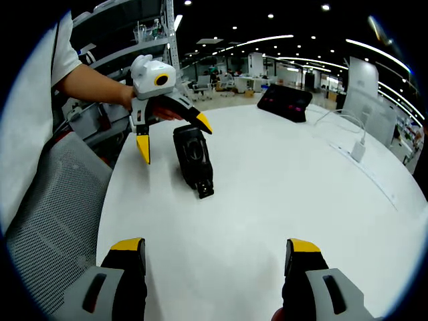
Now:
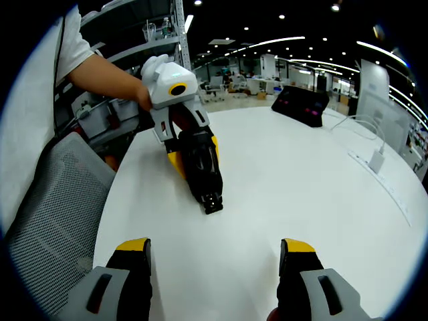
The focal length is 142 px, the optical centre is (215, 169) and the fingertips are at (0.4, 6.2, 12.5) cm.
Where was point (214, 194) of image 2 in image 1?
[206, 181]
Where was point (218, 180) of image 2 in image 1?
[209, 169]
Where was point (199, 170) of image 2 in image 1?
[193, 160]
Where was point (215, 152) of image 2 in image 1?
[205, 145]
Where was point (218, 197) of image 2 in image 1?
[209, 184]
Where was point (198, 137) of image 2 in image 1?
[191, 132]
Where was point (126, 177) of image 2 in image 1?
[123, 174]
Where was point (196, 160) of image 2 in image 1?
[190, 152]
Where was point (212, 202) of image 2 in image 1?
[205, 187]
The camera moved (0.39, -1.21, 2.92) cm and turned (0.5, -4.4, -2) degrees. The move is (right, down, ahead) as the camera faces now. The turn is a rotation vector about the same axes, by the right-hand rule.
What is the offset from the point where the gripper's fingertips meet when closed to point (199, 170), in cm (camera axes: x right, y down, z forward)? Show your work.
Same point in image 1: (193, 160)
Lens distortion: small
With the camera's turn undone = (193, 160) rotated by (-0.5, 4.4, 2) degrees = (204, 161)
Parallax in y = 161 - 170 = -9 px, too small to triangulate
Depth ≈ 17.8 cm
Right of the camera = (x - centre x) · depth / focal length = (199 - 215) · 17.8 / 142 = -2.0 cm
Down from the camera = (y - centre y) · depth / focal length = (170 - 169) · 17.8 / 142 = 0.1 cm
From the fingertips = (right, down, depth) - fingertips = (-2.0, 0.1, 17.8) - (0.4, 6.2, 12.5) = (-2.4, -6.1, 5.3) cm
If I closed now, would that point be between the fingertips? no
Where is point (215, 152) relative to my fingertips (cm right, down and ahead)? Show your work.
Same point in image 1: (205, 145)
Lens distortion: small
With the camera's turn undone = (205, 145) rotated by (-0.5, 4.4, 2) degrees = (217, 146)
Parallax in y = 146 - 152 = -6 px, too small to triangulate
Depth ≈ 19.5 cm
Right of the camera = (x - centre x) · depth / focal length = (215 - 215) · 19.5 / 142 = 0.0 cm
Down from the camera = (y - centre y) · depth / focal length = (152 - 169) · 19.5 / 142 = -2.3 cm
From the fingertips = (right, down, depth) - fingertips = (0.0, -2.3, 19.5) - (0.4, 6.2, 12.5) = (-0.4, -8.5, 7.0) cm
If I closed now, would that point be between the fingertips? no
